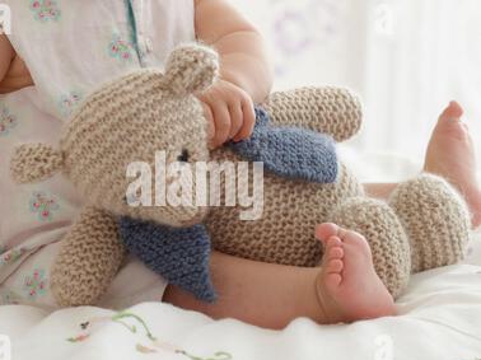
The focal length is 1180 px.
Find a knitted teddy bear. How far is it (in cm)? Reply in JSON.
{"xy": [286, 201], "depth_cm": 112.8}
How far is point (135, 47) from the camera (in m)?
1.264
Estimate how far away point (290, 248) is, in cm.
113.4
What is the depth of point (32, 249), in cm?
121.9
